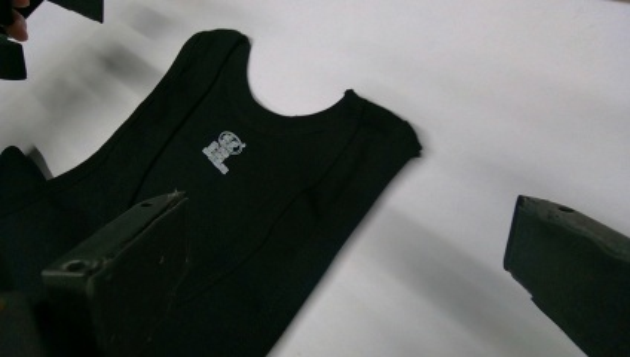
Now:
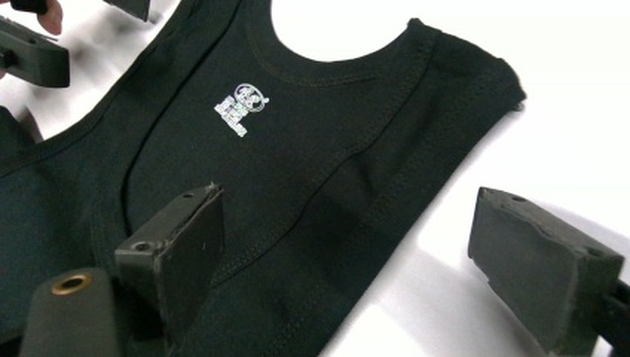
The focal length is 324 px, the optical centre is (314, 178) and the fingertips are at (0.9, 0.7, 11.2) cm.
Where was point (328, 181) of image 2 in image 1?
[288, 208]
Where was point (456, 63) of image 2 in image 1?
[377, 123]
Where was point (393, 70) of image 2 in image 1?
[335, 126]
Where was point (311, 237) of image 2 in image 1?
[276, 250]
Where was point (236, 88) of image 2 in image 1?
[220, 135]
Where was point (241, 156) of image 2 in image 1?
[224, 189]
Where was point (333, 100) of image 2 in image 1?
[293, 147]
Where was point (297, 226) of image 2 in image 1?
[266, 242]
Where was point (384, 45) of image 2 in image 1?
[329, 106]
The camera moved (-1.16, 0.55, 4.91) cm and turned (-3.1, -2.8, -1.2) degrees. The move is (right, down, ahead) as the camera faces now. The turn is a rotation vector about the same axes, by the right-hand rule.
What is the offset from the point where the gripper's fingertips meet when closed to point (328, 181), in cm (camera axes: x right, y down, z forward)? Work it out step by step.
Match in image 1: (288, 208)
Lens distortion: small
Without the rotation = (288, 208) rotated by (3.1, 2.8, 1.2) degrees = (304, 190)
Disparity in x = 304 - 328 = -24 px
Pixels from centre = 304 - 314 = -10 px
Depth = (focal length * move right - pixels from centre * move ahead) / disparity = (324 * (-1.16) - (-10) * 4.91) / (-24) = (-375.84 - (-49.1)) / (-24) = -326.74 / (-24) = 13.6 cm
Right of the camera = (x - centre x) * depth / focal length = (328 - 314) * 13.6 / 324 = 0.6 cm
Down from the camera = (y - centre y) * depth / focal length = (181 - 178) * 13.6 / 324 = 0.1 cm
Offset = (right, down, depth) - fingertips = (0.6, 0.1, 13.6) - (0.9, 0.7, 11.2) = (-0.3, -0.6, 2.4) cm
Between the fingers? no
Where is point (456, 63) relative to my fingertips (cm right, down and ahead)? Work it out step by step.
Match in image 1: (377, 123)
Lens distortion: small
Without the rotation = (377, 123) rotated by (3.1, 2.8, 1.2) degrees = (396, 106)
Disparity in x = 396 - 456 = -60 px
Pixels from centre = 396 - 314 = 82 px
Depth = (focal length * move right - pixels from centre * move ahead) / disparity = (324 * (-1.16) - 82 * 4.91) / (-60) = (-375.84 - 402.62) / (-60) = -778.46 / (-60) = 13.0 cm
Right of the camera = (x - centre x) * depth / focal length = (456 - 314) * 13.0 / 324 = 5.7 cm
Down from the camera = (y - centre y) * depth / focal length = (63 - 178) * 13.0 / 324 = -4.6 cm
Offset = (right, down, depth) - fingertips = (5.7, -4.6, 13.0) - (0.9, 0.7, 11.2) = (4.8, -5.3, 1.8) cm
Between the fingers? no
